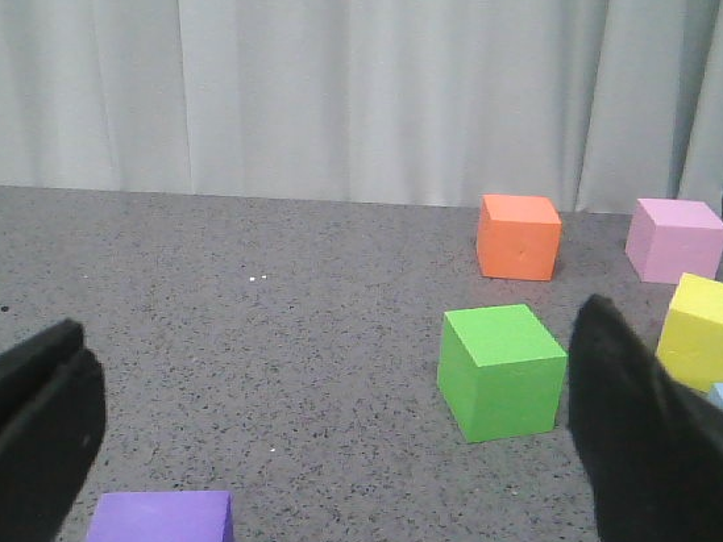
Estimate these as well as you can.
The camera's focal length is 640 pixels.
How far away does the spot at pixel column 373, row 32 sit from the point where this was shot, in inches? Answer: 26.2 inches.
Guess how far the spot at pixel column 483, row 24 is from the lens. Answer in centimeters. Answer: 65.1 centimeters.
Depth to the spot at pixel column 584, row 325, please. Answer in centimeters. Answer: 9.7 centimeters.
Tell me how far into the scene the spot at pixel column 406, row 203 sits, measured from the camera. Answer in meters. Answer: 0.750 meters.
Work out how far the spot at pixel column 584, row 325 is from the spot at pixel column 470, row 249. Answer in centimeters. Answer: 56.3 centimeters.
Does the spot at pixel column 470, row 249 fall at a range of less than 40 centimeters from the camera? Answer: No.
